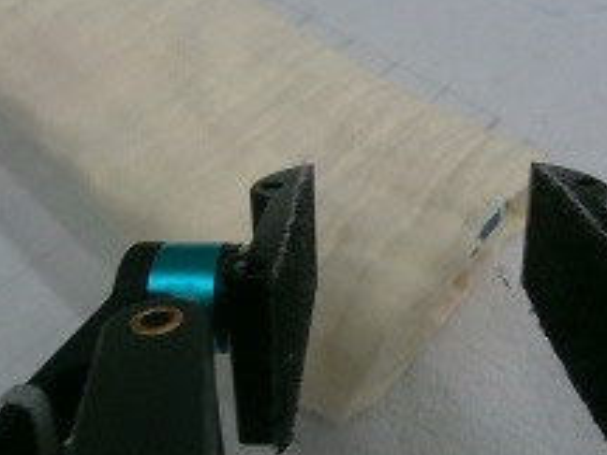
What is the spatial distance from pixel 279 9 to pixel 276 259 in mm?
166

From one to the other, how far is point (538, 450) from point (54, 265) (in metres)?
0.12

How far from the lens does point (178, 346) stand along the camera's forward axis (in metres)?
0.07

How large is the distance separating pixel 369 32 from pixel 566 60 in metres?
0.07

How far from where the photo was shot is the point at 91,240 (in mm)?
161

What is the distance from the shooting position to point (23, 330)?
0.15 metres

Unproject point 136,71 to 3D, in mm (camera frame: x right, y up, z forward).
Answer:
(-45, 43, 170)

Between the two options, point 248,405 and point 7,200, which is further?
point 7,200

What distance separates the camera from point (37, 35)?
0.18 meters

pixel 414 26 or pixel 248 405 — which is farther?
pixel 414 26

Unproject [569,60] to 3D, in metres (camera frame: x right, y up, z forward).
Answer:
(0.091, 0.057, 0.198)

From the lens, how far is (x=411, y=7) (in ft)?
0.71

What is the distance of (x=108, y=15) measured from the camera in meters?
0.18

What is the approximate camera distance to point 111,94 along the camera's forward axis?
165mm

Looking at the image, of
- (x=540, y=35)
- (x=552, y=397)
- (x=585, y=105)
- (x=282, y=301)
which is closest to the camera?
(x=282, y=301)

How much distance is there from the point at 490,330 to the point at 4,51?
148 millimetres

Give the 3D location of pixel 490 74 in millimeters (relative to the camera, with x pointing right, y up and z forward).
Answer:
(62, 51, 195)

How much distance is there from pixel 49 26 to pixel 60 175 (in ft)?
0.14

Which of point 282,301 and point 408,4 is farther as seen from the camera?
point 408,4

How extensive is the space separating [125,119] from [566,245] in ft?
0.38

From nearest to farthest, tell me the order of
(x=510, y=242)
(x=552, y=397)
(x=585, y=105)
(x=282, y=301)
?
(x=282, y=301) → (x=552, y=397) → (x=510, y=242) → (x=585, y=105)

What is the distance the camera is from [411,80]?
194mm

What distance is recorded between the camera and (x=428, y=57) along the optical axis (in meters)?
0.20
